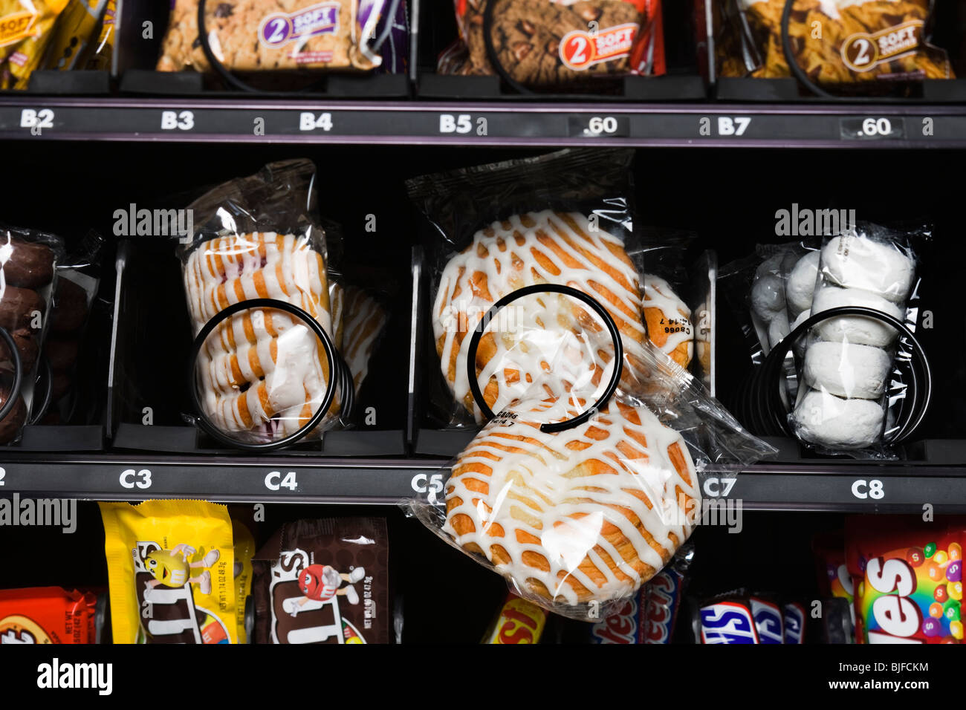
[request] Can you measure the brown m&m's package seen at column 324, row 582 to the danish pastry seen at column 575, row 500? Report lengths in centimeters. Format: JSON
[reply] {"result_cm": 14.9}
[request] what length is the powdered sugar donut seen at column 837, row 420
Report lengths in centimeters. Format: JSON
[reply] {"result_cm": 4.2}
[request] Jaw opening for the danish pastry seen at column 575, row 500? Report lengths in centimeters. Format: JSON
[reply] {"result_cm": 11.3}
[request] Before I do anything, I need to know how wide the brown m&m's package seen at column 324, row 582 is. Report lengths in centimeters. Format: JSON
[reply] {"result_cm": 6.8}
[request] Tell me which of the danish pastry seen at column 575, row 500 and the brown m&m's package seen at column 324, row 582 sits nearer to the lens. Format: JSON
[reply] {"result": "danish pastry"}
